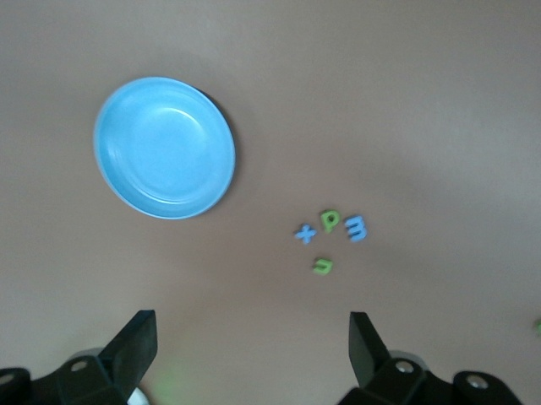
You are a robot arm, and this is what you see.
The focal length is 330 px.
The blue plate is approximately 7.8 inches in width.
